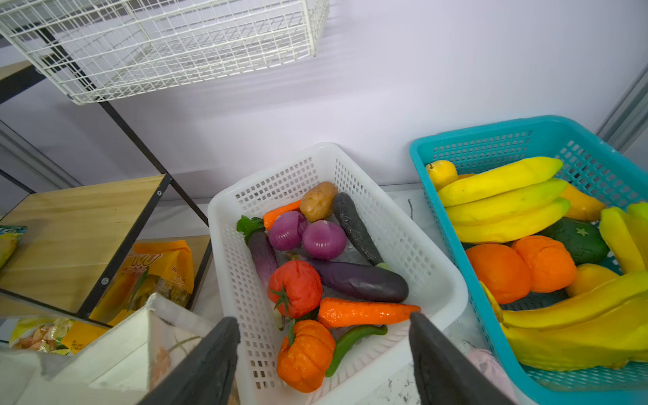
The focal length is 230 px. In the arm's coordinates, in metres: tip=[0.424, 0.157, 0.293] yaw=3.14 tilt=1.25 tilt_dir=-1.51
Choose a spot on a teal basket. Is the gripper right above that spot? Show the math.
Teal basket: pixel (480, 148)
Spot straight below the gripper: (355, 385)
Gap right in the picture ~ 0.260 m
Gap up in the picture ~ 0.308 m
Picture right, in the arm's axes = (cos(yaw), sin(yaw)) = (cos(3.14), sin(3.14)) = (-1.000, 0.002)
Picture up, in the arm's axes = (-sin(yaw), cos(yaw)) = (-0.002, -1.000)
Move = gap right * picture right + gap up * picture up = 0.260 * (-1.000, 0.002) + 0.308 * (-0.002, -1.000) = (-0.261, -0.307) m
Target = tip + move = (0.424, 0.157) + (-0.261, -0.307) = (0.163, -0.150) m
Length of the move = sqrt((-0.261)**2 + (-0.307)**2) = 0.403 m
Lined up (within 0.02 m)? 0.403 >= 0.02, so no
